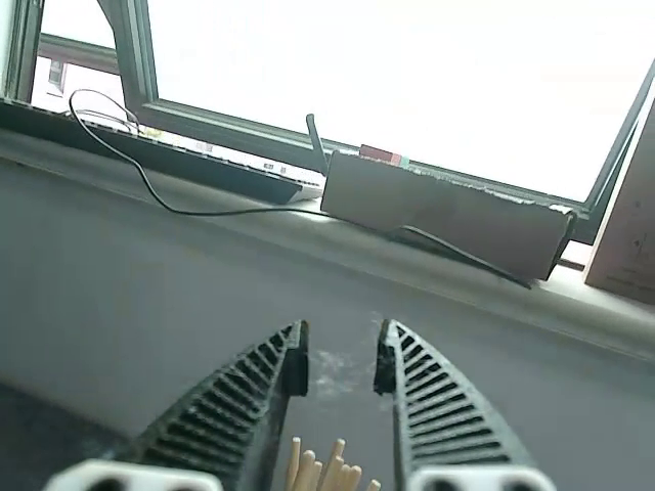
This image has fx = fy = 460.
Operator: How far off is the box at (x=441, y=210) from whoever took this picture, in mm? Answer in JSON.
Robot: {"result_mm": 345}
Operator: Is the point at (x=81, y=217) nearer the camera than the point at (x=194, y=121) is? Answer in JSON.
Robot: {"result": true}
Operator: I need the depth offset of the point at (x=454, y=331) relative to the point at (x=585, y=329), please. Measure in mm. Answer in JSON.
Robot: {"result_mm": 50}
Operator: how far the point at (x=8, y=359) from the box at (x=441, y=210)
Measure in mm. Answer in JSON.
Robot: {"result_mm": 508}
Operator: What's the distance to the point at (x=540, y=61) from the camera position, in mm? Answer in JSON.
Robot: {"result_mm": 631}
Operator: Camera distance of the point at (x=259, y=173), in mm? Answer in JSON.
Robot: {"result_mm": 395}
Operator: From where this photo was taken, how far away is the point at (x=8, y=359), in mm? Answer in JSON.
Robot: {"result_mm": 521}
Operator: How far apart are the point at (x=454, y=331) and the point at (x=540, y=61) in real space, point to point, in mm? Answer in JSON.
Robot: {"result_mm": 445}
